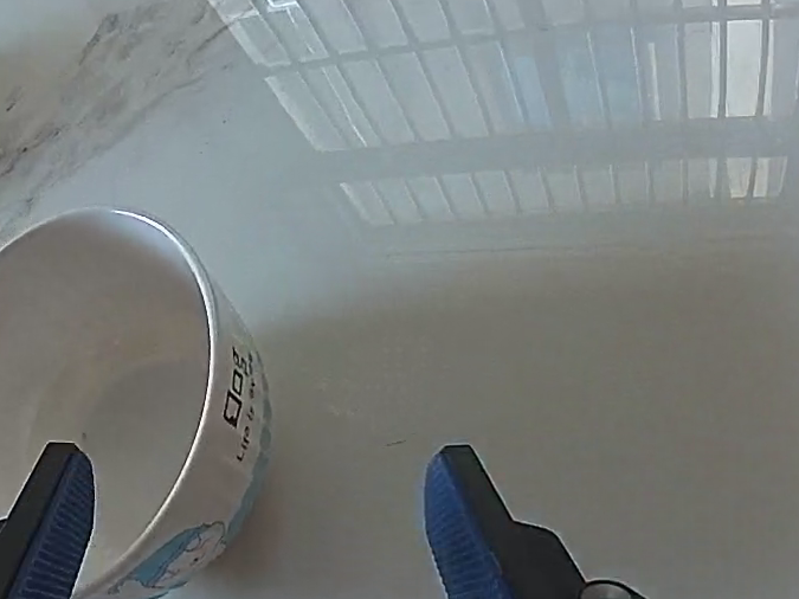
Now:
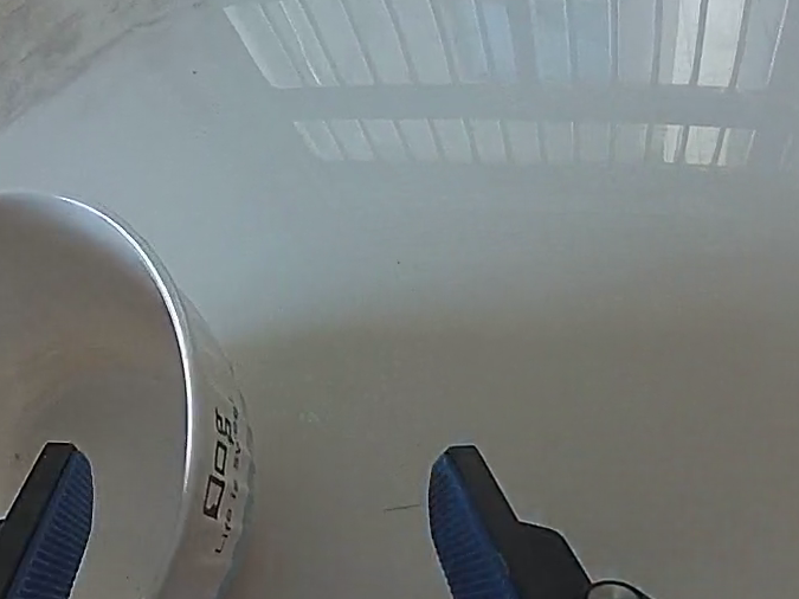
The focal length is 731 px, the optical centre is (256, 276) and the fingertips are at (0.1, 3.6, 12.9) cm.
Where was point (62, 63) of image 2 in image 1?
[114, 121]
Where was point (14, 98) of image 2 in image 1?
[75, 153]
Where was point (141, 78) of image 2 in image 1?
[182, 130]
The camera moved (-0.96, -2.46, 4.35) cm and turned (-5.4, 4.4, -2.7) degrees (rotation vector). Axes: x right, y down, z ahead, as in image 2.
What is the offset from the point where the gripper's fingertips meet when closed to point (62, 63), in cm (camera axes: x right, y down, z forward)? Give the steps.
Match in image 1: (114, 121)
Lens distortion: too large to triangulate
Estimated depth: about 26.6 cm
Right of the camera: about -7.5 cm
Down from the camera: about -8.2 cm
From the fingertips = (right, down, depth) - fingertips = (-7.5, -8.2, 26.6) - (0.1, 3.6, 12.9) = (-7.6, -11.8, 13.7) cm
Between the fingers? no
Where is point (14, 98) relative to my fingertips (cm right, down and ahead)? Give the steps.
Match in image 1: (75, 153)
Lens distortion: too large to triangulate
Estimated depth: about 26.9 cm
Right of the camera: about -9.5 cm
Down from the camera: about -6.9 cm
From the fingertips = (right, down, depth) - fingertips = (-9.5, -6.9, 26.9) - (0.1, 3.6, 12.9) = (-9.6, -10.5, 14.0) cm
Between the fingers? no
